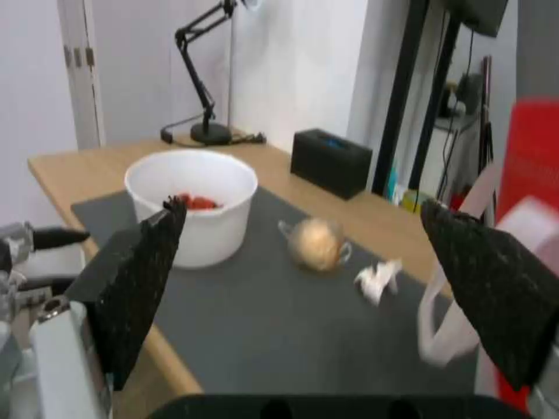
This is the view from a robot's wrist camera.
[INFO] farther from camera (the bowl vs the black box at pixel 331,162): the black box
[INFO] the black box at pixel 331,162 overall length: 231mm
